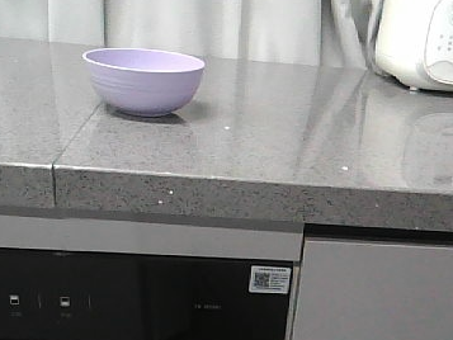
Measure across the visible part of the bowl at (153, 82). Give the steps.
Real size ≈ 11.6 cm
Edges: (91, 82), (199, 82)
Size in pixels = 199 - 91 = 108 px
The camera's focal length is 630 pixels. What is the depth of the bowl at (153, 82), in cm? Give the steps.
Depth = focal length · real size / size in pixels = 630 · 11.6 / 108 = 67.7 cm
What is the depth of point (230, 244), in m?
0.61
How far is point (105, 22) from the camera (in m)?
1.11
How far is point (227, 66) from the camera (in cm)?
106.8
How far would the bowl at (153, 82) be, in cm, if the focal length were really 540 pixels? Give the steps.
Depth = focal length · real size / size in pixels = 540 · 11.6 / 108 = 58.0 cm
